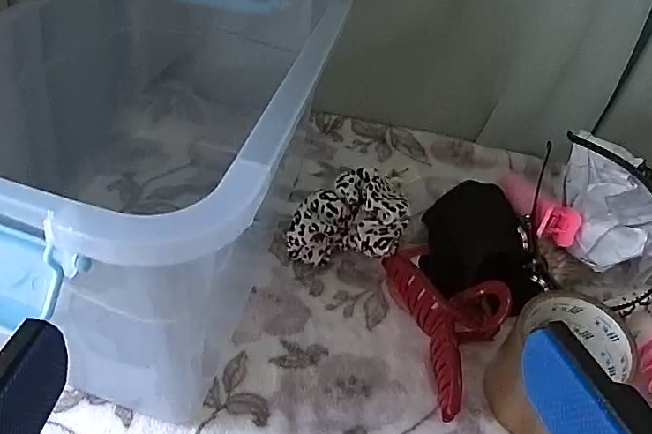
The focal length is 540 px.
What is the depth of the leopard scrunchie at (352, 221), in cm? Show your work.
Physical span ≈ 8.0 cm
Edge pixels: (290, 222), (409, 208)
Apparent span = √((409 − 290)² + (222 − 208)²) = 120 px
Distance from the camera = focal length × physical span ÷ apparent span = 540 × 8.0 ÷ 120 = 36.0 cm
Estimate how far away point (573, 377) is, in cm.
8.4
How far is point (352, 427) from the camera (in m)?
0.278
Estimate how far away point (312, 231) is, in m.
0.359
